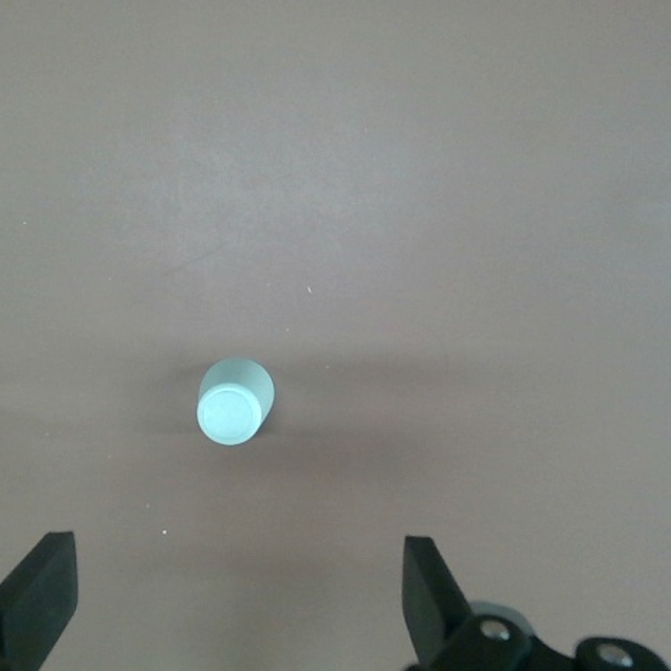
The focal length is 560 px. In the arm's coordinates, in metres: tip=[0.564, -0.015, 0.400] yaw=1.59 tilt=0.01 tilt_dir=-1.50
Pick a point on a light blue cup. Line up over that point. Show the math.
Light blue cup: at (236, 391)
Going straight down, the gripper lands at: (272, 359)
Offset right in the picture ≈ -0.029 m
Offset up in the picture ≈ -0.015 m
Picture right, in the arm's axes = (cos(yaw), sin(yaw)) = (cos(1.59), sin(1.59)) = (-0.019, 1.000)
Picture up, in the arm's axes = (-sin(yaw), cos(yaw)) = (-1.000, -0.019)
Move = offset right × picture right + offset up × picture up = -0.029 × (-0.019, 1.000) + (-0.015) × (-1.000, -0.019) = (0.016, -0.029) m
Goal = tip + move = (0.564, -0.015) + (0.016, -0.029) = (0.580, -0.044) m
Length of the move = √(0.016² + (-0.029)²) = 0.033 m
Already lined up (within 0.02 m)? 0.033 ≥ 0.02, so no
